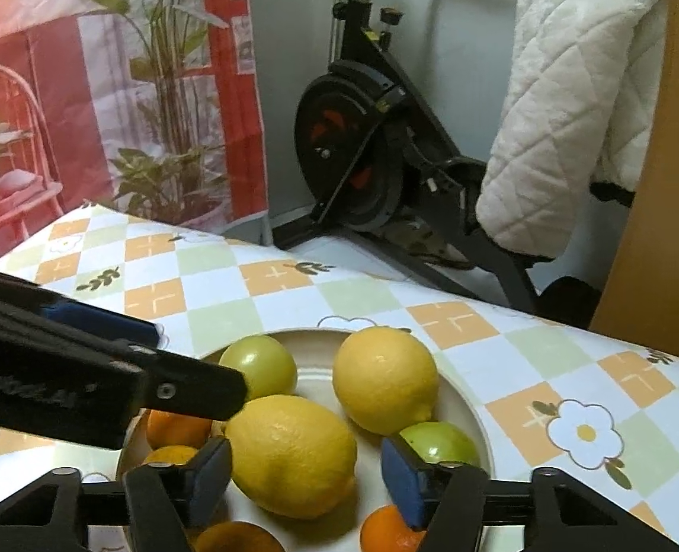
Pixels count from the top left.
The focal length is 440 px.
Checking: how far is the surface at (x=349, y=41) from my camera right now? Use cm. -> approximately 104.4cm
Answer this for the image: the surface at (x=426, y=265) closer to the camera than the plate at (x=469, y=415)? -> no
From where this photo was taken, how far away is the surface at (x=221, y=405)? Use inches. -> approximately 5.1in
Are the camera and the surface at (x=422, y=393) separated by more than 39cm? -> no
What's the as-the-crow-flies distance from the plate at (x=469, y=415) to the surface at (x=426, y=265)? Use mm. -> approximately 1032mm
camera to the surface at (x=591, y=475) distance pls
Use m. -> approximately 0.214m
